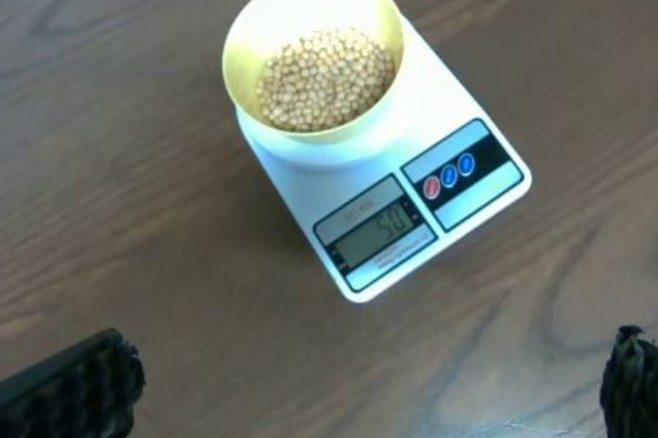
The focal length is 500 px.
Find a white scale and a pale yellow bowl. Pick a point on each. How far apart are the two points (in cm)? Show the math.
White scale: pixel (388, 205), depth ~ 34.0 cm
Pale yellow bowl: pixel (322, 0), depth ~ 34.3 cm
Difference across the image ~ 14.8 cm
Depth difference = 34.3 - 34.0 = 0.3 cm
Distance = sqrt(difference across the image**2 + depth difference**2) = sqrt(14.8**2 + 0.3**2) = 14.8 cm
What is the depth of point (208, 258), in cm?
36.3
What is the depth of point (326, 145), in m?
0.322
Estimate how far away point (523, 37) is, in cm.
39.2
